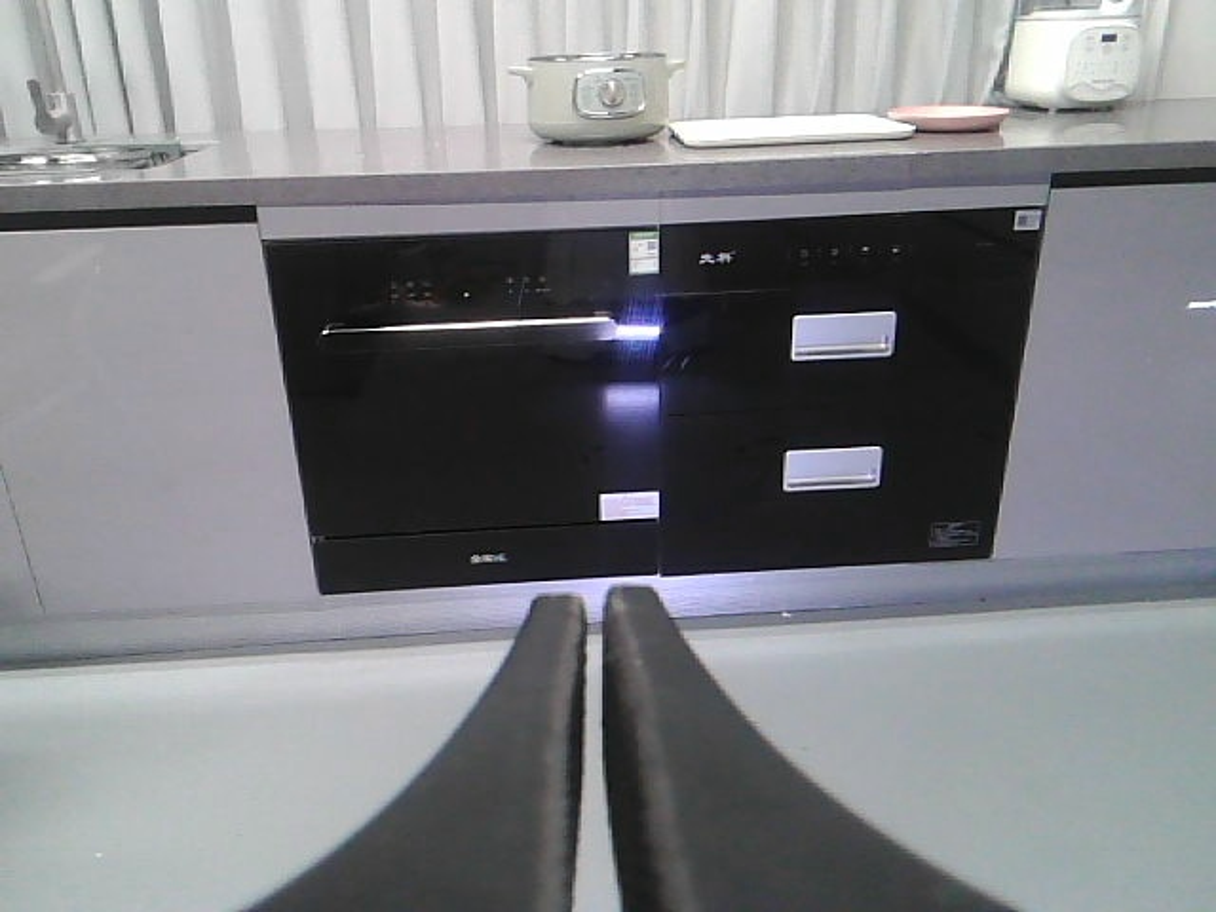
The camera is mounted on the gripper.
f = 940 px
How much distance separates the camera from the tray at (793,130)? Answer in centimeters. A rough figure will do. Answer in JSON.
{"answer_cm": 157}
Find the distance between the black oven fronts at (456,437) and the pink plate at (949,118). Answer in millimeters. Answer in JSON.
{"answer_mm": 950}
